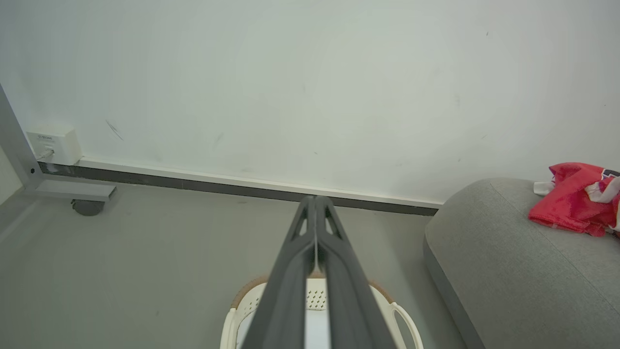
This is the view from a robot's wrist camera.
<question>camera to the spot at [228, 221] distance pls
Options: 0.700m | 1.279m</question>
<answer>0.700m</answer>
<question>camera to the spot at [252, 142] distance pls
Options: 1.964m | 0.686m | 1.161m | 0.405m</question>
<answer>0.686m</answer>
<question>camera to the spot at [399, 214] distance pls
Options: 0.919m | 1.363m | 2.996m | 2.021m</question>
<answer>0.919m</answer>
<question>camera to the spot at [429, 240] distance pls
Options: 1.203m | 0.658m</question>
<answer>0.658m</answer>
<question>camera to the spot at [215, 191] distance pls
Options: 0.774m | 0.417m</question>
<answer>0.774m</answer>
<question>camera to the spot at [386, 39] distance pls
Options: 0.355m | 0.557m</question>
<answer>0.557m</answer>
